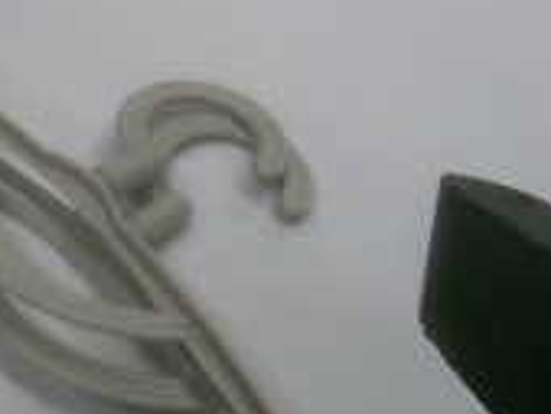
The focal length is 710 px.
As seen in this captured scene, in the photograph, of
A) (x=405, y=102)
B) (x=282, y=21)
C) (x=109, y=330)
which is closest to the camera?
(x=109, y=330)

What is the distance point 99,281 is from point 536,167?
0.180 meters

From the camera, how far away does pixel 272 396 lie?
21.7cm

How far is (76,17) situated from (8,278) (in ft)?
0.534

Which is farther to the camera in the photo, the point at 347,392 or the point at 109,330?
the point at 347,392

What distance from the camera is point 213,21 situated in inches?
13.04

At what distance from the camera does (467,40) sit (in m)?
0.356

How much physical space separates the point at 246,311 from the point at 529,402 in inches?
5.87

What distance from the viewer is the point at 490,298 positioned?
96 millimetres

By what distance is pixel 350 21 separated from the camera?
0.351 metres

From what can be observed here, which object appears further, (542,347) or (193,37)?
(193,37)

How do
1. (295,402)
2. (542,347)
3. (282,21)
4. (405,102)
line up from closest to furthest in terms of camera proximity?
(542,347) < (295,402) < (405,102) < (282,21)

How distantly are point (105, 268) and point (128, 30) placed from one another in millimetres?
134

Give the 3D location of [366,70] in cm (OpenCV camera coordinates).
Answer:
(3.9, -6.1, 32.8)

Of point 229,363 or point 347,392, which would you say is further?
point 347,392

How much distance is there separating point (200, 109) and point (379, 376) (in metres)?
0.122

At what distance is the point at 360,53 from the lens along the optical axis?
1.100ft

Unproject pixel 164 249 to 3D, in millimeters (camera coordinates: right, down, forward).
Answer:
(-38, 15, 242)

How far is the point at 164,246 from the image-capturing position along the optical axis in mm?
243

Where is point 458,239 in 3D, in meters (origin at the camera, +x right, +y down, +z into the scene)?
(0.023, 0.004, 0.101)

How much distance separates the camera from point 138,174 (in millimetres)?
242

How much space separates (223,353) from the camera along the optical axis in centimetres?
19.8

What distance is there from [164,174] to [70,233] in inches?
1.66
